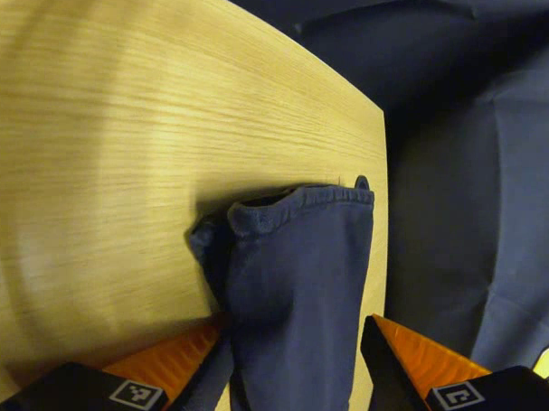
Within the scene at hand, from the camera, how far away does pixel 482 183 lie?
1.118 ft

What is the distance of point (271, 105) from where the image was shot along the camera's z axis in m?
0.181

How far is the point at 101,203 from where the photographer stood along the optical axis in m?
0.097

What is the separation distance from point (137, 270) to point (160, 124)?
0.236 feet

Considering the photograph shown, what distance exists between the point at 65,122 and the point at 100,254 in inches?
2.29

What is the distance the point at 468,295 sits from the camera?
0.356 metres

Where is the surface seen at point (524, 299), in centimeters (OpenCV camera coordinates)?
(39.0, 17.1, 30.5)

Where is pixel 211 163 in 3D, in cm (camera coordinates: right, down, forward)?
(-3.2, -2.4, 14.3)

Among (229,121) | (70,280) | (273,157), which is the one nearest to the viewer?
(70,280)

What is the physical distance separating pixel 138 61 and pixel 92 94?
0.093 feet

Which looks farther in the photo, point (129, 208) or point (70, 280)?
point (129, 208)

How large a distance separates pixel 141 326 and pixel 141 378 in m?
0.034

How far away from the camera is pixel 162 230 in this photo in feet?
0.395

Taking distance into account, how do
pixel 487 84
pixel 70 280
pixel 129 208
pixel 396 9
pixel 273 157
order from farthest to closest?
pixel 396 9, pixel 487 84, pixel 273 157, pixel 129 208, pixel 70 280

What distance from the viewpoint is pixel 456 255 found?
0.369 m

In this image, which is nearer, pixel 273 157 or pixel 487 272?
pixel 273 157

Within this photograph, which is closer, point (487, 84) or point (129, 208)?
point (129, 208)

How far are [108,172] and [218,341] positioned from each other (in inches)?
3.66

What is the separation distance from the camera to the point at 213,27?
13.4 centimetres

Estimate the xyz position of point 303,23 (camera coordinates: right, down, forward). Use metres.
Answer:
(0.043, -0.376, 0.427)

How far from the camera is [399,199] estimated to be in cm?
42.3

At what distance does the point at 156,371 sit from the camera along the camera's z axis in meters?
0.083

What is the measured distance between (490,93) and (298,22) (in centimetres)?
35.3
